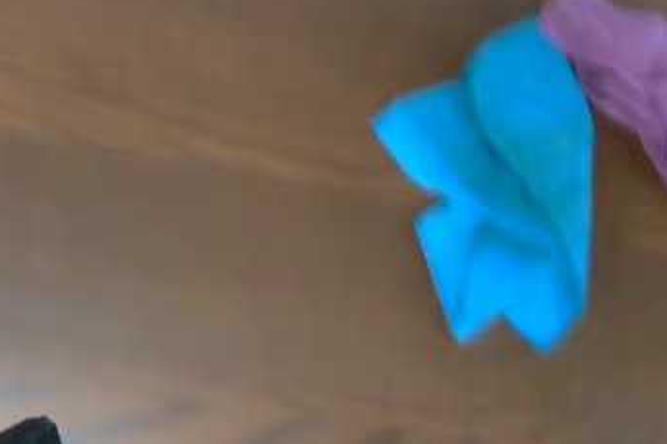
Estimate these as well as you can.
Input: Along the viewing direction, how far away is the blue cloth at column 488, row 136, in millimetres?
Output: 532 millimetres
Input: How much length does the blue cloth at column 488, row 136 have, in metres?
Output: 0.240 metres
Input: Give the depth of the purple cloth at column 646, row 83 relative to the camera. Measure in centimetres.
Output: 53.2 centimetres
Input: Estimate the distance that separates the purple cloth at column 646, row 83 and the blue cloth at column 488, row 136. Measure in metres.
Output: 0.143 metres
